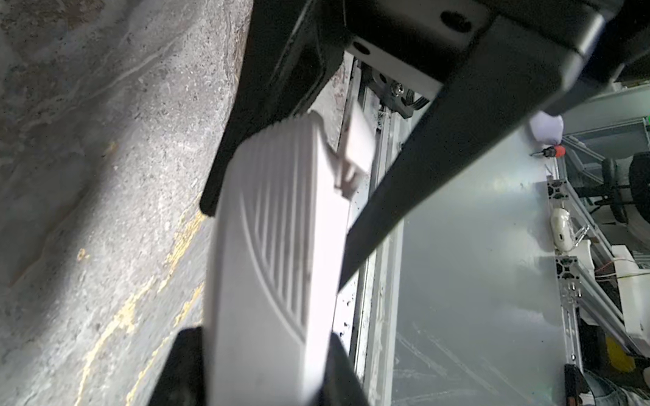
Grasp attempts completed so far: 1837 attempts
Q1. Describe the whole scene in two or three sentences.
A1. A white plastic object with a ribbed, curved panel sits close to the camera, between the dark fingers of a gripper. On the left is a grey marbled surface with yellowish veins, and on the right is a smooth, pale grey surface. Metal framing, cables and other equipment can be seen along the right edge.

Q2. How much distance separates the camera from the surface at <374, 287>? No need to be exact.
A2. Roughly 321 millimeters.

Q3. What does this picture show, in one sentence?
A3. It shows a close-up view of black gripper fingers around a white ribbed plastic object, with a grey marbled surface and a workspace with metal framing behind it.

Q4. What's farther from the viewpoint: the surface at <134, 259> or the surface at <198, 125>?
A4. The surface at <198, 125>.

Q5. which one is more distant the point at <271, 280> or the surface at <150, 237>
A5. The surface at <150, 237>.

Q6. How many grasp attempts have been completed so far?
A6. So far, 1837 grasp attempts have been completed.

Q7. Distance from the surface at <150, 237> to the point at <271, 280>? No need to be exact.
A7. Roughly 129 millimeters.

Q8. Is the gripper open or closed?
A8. Partly open, around a white object

